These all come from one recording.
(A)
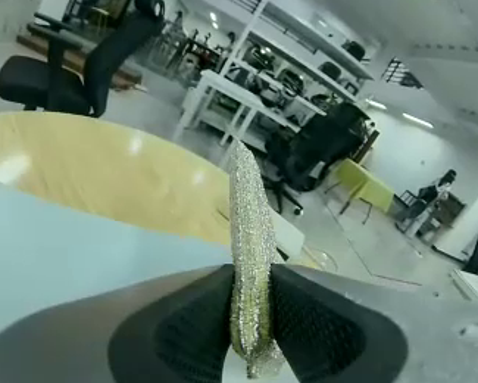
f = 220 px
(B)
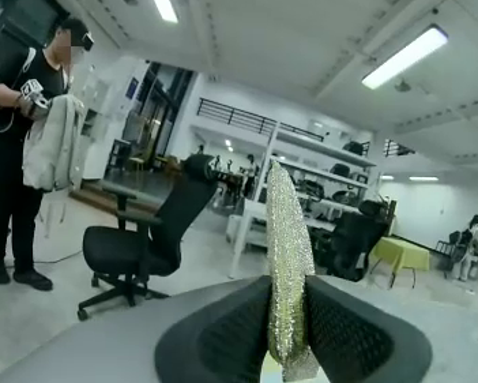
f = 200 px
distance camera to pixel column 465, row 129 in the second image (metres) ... 2.15
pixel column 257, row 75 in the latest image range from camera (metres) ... 3.41
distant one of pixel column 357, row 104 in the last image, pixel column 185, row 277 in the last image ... pixel column 357, row 104 in the last image
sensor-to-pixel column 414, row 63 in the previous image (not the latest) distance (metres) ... 2.80
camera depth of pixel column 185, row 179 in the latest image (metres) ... 1.60
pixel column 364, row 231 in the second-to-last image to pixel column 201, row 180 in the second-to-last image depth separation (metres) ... 2.53
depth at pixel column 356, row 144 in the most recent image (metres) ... 3.00
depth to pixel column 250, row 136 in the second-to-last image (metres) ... 3.13
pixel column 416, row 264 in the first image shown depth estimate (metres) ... 2.92
